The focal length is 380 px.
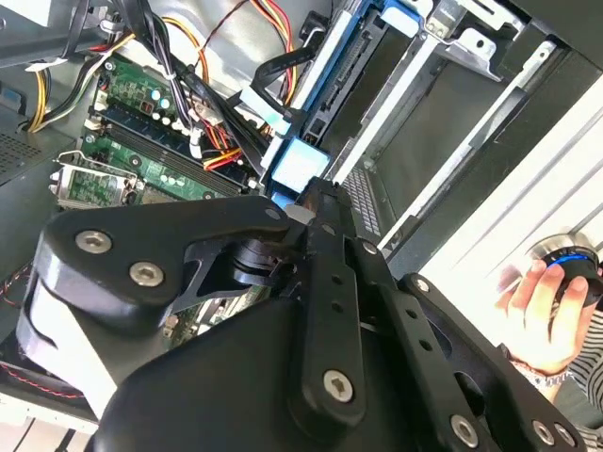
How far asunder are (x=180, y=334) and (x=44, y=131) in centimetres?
24.8

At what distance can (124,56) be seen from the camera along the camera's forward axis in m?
0.31

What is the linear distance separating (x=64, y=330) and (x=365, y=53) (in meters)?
0.16

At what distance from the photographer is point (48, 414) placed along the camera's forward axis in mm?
298

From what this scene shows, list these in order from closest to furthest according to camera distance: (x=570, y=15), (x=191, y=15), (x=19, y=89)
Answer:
(x=570, y=15) < (x=191, y=15) < (x=19, y=89)

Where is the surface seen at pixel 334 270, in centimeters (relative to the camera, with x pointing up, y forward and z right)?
(-1.2, 9.4, 0.9)

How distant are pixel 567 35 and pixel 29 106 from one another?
40.2 cm

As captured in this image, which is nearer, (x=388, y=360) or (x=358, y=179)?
(x=388, y=360)

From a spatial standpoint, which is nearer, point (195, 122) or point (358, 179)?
point (195, 122)

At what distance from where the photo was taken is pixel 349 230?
0.13 m

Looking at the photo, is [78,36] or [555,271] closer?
[78,36]

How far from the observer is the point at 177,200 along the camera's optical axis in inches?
14.59

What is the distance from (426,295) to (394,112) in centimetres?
25.7

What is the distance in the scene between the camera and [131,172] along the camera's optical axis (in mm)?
353

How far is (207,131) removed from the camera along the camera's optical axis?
284 millimetres

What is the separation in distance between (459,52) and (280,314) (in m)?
0.17

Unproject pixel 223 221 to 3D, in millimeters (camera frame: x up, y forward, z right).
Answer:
(1, 98, -20)

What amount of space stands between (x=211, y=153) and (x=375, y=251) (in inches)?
7.56

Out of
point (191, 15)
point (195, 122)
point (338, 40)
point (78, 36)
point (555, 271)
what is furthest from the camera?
point (555, 271)

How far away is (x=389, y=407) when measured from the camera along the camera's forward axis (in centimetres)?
7.2

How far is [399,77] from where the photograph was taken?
0.18 meters

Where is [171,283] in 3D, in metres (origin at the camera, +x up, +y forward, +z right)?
(-0.011, 0.072, -0.025)

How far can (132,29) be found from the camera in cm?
22.1
